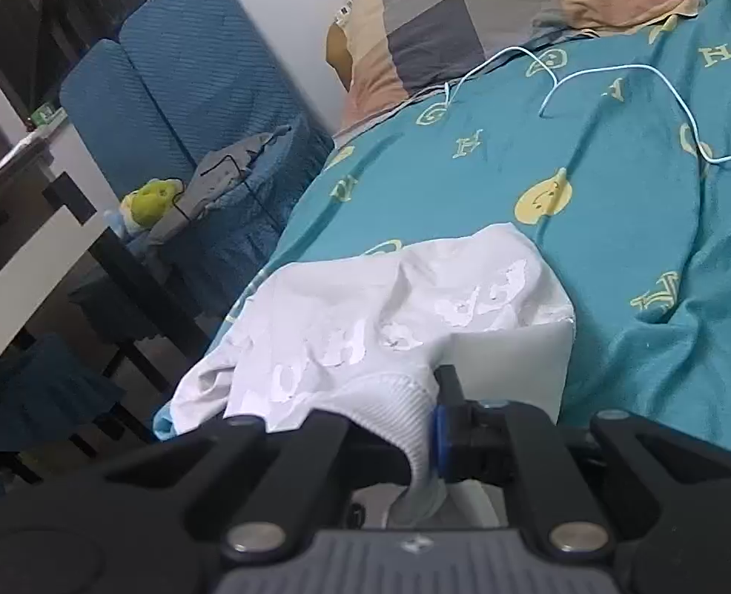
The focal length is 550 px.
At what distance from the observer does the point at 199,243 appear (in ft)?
3.991

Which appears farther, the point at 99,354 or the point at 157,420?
the point at 99,354

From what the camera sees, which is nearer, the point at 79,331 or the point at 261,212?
the point at 261,212

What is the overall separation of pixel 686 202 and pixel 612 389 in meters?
0.201

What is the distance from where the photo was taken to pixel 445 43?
92.6 centimetres

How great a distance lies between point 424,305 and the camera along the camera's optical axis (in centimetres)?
42.4

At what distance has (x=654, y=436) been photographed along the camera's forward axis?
7.7 centimetres

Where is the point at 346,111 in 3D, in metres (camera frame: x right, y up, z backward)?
(-0.043, 0.382, -1.099)

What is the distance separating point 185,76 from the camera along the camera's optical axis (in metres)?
1.388

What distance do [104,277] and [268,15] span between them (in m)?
0.806

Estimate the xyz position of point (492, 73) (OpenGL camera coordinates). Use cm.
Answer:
(20.8, 37.0, -84.7)

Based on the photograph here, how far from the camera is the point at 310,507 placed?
2.71 inches

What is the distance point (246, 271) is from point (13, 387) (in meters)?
0.661

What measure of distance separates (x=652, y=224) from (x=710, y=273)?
0.255 feet

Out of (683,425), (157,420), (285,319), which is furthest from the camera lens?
(157,420)

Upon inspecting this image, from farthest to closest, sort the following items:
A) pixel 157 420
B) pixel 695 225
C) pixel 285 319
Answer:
pixel 157 420, pixel 285 319, pixel 695 225

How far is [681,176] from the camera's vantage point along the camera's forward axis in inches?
16.74

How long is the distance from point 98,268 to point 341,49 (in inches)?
34.10

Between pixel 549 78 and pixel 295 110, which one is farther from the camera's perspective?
pixel 295 110

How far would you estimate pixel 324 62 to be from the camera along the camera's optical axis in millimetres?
1357

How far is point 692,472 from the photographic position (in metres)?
0.071

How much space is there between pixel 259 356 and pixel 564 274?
0.277 meters

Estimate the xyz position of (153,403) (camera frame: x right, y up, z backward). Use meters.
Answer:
(-0.672, -0.343, -1.630)
